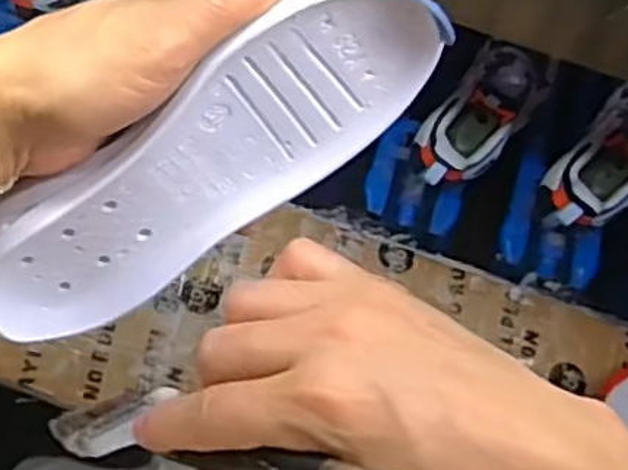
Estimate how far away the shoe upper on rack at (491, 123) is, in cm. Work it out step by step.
Endpoints: (531, 52), (426, 184)
Actual size ≈ 15.6 cm
Apparent size = √((531 − 426)² + (184 − 52)²) = 169 px
Focal length ≈ 820 px
Depth = focal length × actual size ÷ apparent size = 820 × 15.6 ÷ 169 = 75.7 cm
